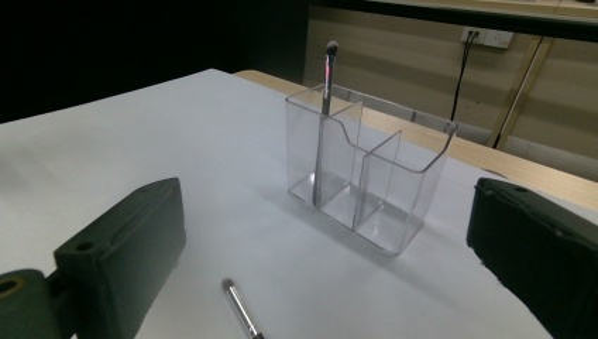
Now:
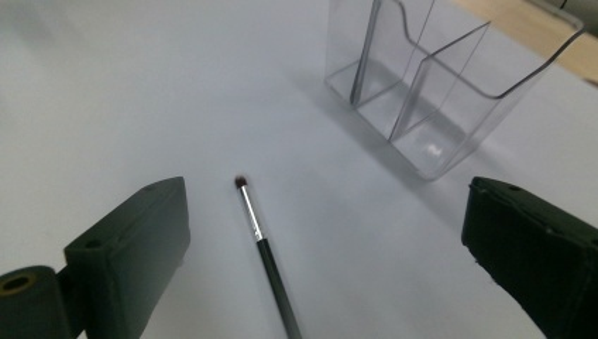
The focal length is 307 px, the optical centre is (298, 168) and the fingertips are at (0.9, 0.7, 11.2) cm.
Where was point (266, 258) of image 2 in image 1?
out of view
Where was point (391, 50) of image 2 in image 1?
[337, 160]
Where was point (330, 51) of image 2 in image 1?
[290, 168]
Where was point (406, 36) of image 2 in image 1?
[348, 141]
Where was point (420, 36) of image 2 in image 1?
[357, 141]
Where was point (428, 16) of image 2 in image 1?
[359, 130]
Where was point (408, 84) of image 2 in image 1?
[356, 183]
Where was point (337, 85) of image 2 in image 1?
[299, 193]
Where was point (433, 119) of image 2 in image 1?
[382, 208]
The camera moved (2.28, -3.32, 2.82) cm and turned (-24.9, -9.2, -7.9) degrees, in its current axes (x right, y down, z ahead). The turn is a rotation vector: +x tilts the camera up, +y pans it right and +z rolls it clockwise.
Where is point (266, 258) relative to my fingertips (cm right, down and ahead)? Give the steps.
In image 1: out of view, so can't triangulate
Estimated depth ≈ 18.7 cm
Right of the camera = (x - centre x) * depth / focal length = (266 - 298) * 18.7 / 307 = -1.9 cm
Down from the camera = (y - centre y) * depth / focal length = (258 - 168) * 18.7 / 307 = 5.5 cm
From the fingertips = (right, down, depth) - fingertips = (-1.9, 5.5, 18.7) - (0.9, 0.7, 11.2) = (-2.8, 4.8, 7.5) cm
Is that point where the fingertips would close? no
